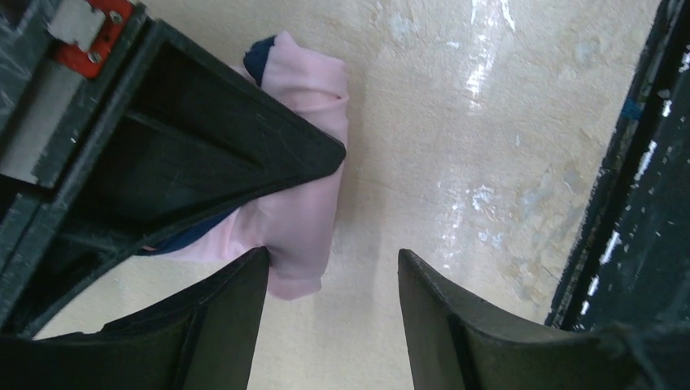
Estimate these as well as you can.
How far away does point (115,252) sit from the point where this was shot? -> It's 10.3 centimeters away.
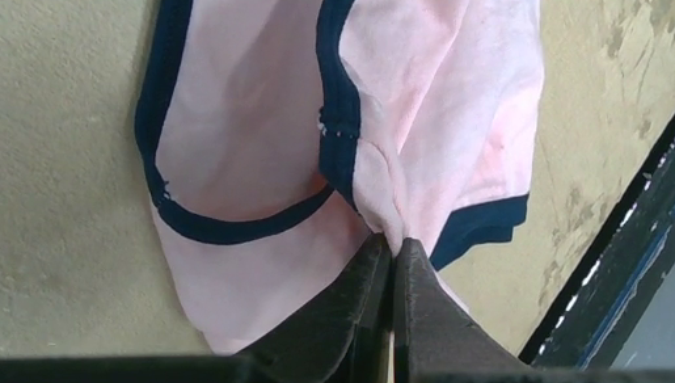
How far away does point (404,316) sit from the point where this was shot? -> It's 9.1 centimeters away.
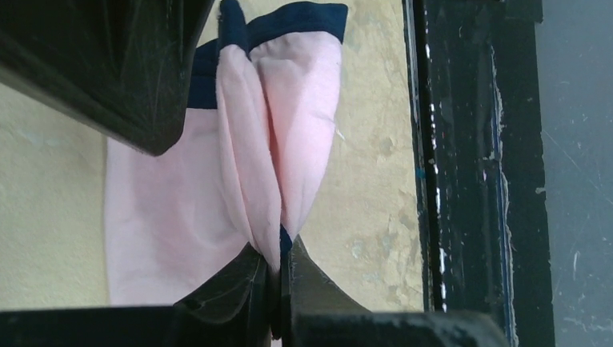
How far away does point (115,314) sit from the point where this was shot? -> It's 3.2 centimeters away.
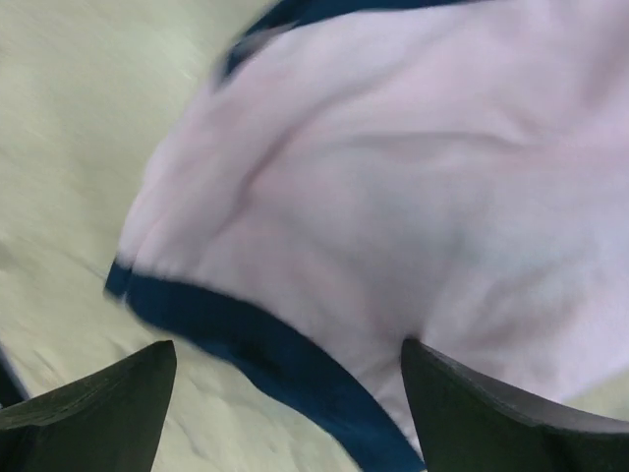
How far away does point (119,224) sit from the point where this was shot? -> It's 14.0 centimeters away.
